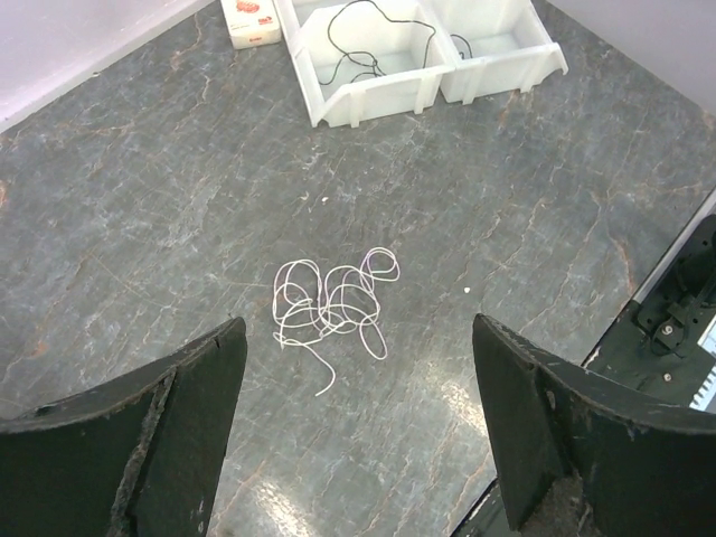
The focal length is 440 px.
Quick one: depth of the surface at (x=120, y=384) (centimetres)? 8.9 centimetres or so.
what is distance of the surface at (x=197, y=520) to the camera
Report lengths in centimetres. Around 10.4 centimetres.
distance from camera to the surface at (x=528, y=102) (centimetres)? Close to 61.3 centimetres.
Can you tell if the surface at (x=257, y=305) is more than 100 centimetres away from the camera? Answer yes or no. No.
